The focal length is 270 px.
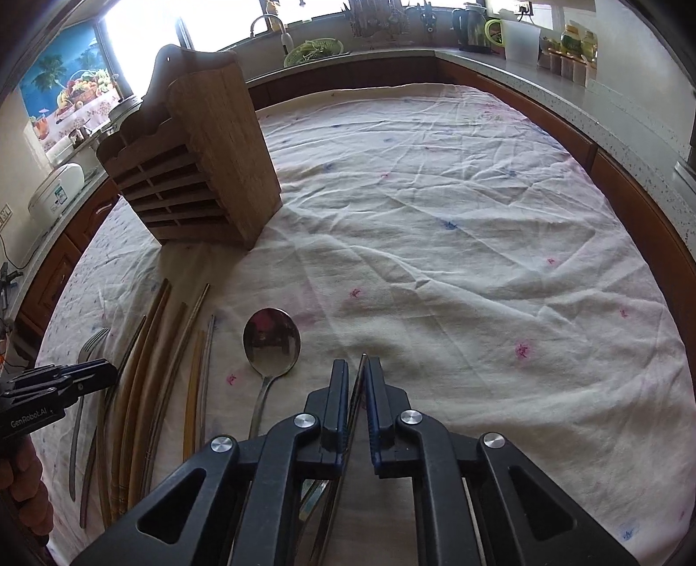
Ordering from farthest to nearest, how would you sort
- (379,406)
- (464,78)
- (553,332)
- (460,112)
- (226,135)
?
1. (464,78)
2. (460,112)
3. (226,135)
4. (553,332)
5. (379,406)

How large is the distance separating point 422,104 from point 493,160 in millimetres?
198

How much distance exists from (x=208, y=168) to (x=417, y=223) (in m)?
0.143

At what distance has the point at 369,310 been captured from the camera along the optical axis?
14.4 cm

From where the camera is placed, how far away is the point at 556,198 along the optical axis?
168 millimetres

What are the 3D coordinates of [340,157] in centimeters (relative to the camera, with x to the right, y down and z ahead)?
(-0.8, -13.0, 25.9)

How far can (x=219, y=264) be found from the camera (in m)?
0.195

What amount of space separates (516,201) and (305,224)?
16.6 centimetres

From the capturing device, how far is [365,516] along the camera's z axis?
0.082 m

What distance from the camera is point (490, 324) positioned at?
123mm

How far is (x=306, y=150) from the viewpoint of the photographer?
0.290 metres

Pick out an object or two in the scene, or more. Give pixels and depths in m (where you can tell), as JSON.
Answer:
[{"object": "thin metal chopstick", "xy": [360, 379]}, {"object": "rice cooker", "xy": [56, 194]}, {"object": "green colander", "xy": [311, 49]}, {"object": "spoon", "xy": [272, 342], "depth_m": 0.130}, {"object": "kettle", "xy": [472, 23]}]

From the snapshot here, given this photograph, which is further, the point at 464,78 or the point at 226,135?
the point at 464,78

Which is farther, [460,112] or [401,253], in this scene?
[460,112]

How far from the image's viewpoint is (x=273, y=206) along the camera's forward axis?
218 millimetres

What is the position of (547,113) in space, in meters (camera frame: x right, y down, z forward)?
(0.315, -0.279, 0.278)

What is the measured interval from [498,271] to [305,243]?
0.127 metres

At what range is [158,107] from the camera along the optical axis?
0.419 feet
